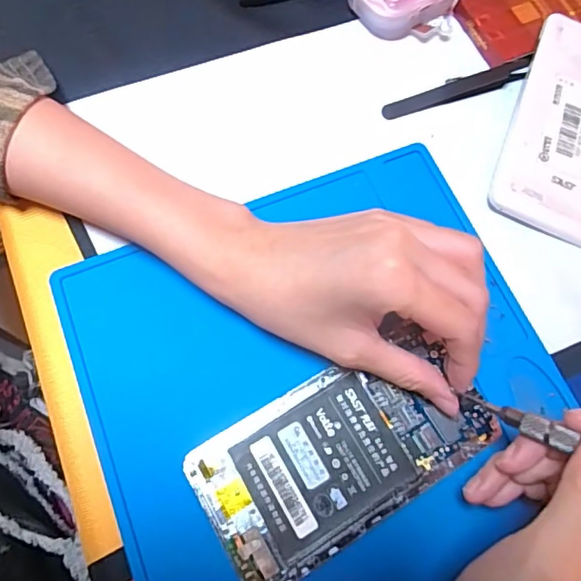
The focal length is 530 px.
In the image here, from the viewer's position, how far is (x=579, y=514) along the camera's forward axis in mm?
188

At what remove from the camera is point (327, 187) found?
0.310 metres

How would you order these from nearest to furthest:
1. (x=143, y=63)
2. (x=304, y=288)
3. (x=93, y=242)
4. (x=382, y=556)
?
(x=304, y=288)
(x=382, y=556)
(x=93, y=242)
(x=143, y=63)

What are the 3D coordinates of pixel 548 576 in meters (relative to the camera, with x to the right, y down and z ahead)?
(0.083, 0.092, 0.185)

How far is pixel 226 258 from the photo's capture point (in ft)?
0.816

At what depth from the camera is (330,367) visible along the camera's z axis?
275 millimetres

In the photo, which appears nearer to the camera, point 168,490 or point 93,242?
point 168,490

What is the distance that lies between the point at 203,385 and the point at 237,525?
2.58 inches

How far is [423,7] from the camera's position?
33.0 centimetres

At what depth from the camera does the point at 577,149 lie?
0.317m

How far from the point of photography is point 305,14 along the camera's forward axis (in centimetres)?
34.5

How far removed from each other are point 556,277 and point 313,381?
15.3cm

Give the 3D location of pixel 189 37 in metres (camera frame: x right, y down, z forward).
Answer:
(-0.066, -0.164, 0.331)

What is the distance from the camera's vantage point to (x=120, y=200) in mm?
249

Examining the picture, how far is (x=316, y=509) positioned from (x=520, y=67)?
0.288 meters

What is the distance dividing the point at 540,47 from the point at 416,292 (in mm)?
220

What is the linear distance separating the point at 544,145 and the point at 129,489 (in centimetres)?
29.2

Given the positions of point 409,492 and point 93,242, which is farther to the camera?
point 93,242

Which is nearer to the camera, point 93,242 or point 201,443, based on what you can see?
point 201,443

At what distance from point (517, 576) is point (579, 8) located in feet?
1.112

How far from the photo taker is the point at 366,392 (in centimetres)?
27.2

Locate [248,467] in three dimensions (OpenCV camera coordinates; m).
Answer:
(-0.020, 0.083, 0.259)

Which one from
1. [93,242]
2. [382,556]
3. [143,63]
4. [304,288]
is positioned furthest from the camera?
[143,63]
